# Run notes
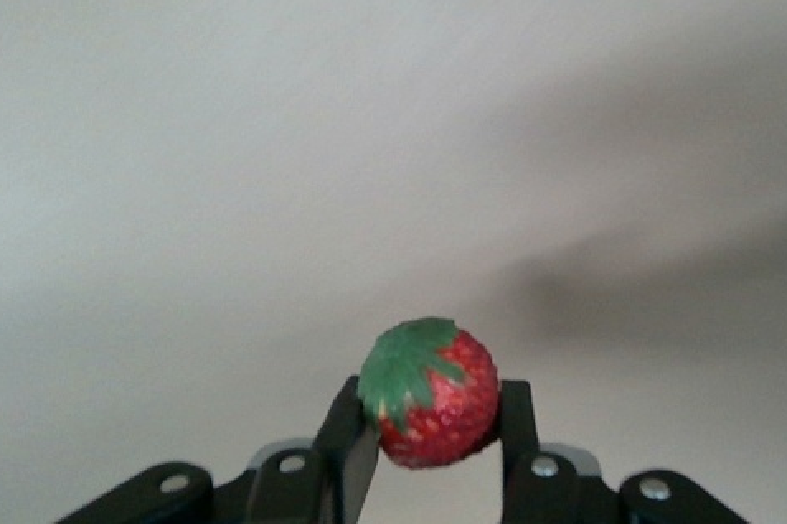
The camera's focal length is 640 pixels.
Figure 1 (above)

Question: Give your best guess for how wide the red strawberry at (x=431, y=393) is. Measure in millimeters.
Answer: 29 mm

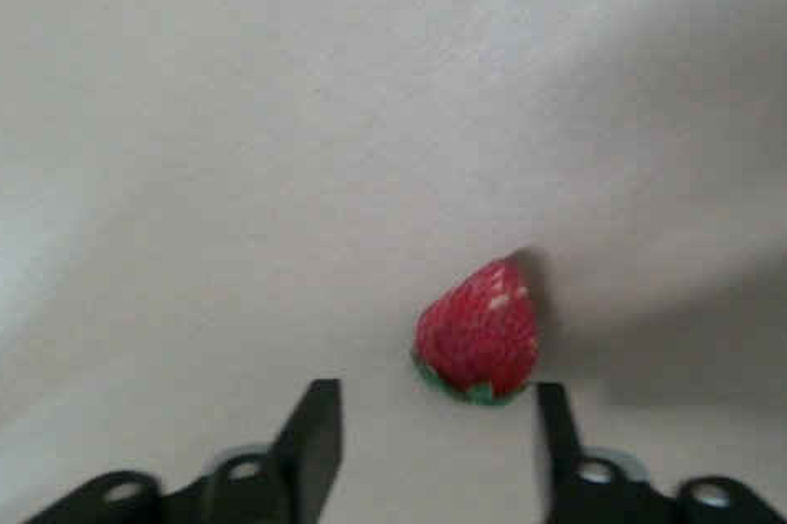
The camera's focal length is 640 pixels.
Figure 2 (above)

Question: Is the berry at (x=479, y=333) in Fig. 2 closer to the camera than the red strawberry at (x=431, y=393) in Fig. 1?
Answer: No

